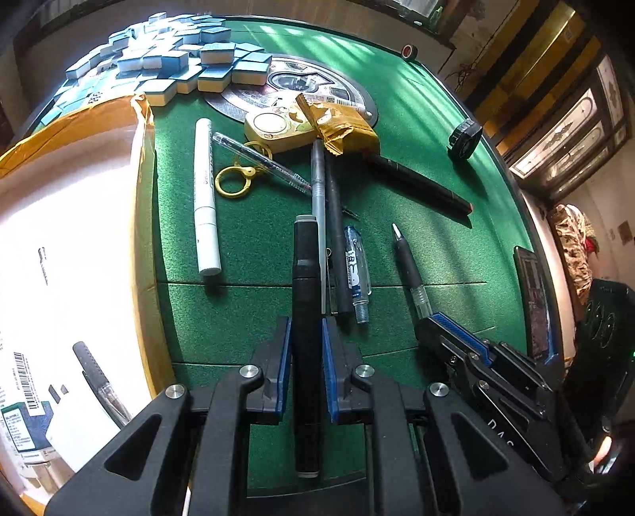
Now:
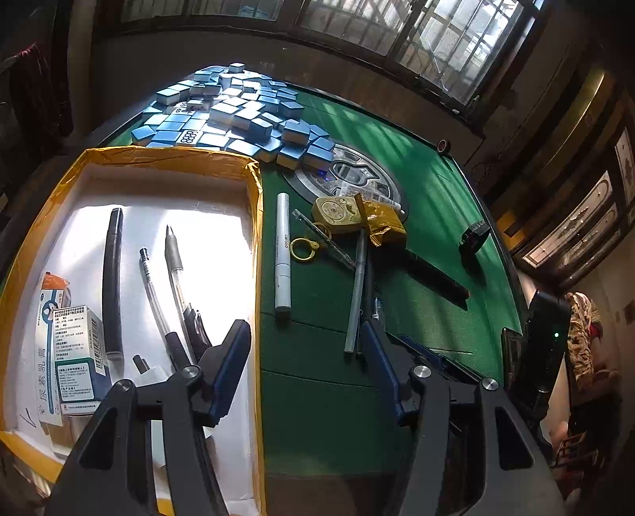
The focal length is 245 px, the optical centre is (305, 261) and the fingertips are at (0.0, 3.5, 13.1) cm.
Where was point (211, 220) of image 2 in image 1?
[102, 181]
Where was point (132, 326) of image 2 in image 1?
[45, 344]
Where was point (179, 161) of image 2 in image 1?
[64, 134]
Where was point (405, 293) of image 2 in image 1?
[389, 215]
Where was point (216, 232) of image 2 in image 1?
[104, 194]
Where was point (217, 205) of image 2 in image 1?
[107, 162]
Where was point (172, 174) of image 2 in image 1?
[59, 152]
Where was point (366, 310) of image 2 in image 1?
[336, 248]
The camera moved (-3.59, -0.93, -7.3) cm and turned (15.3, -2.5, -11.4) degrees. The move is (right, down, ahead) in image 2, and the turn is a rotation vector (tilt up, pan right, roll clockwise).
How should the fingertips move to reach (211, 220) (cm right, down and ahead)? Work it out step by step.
In image 1: (102, 181)
Lens distortion: too large to triangulate
Depth by eye ≈ 23.2 cm
Right of the camera ≈ -9.5 cm
Down from the camera ≈ -4.1 cm
From the fingertips = (right, down, depth) - fingertips = (-9.5, -4.1, 23.2) - (0.0, 3.5, 13.1) = (-9.5, -7.6, 10.1) cm
Between the fingers? no
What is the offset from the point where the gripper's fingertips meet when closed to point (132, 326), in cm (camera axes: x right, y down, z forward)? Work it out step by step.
In image 1: (45, 344)
Lens distortion: too large to triangulate
Depth by eye ≈ 15.3 cm
Right of the camera ≈ -13.6 cm
Down from the camera ≈ 5.1 cm
From the fingertips = (right, down, depth) - fingertips = (-13.6, 5.1, 15.3) - (0.0, 3.5, 13.1) = (-13.6, 1.6, 2.2) cm
Between the fingers? no
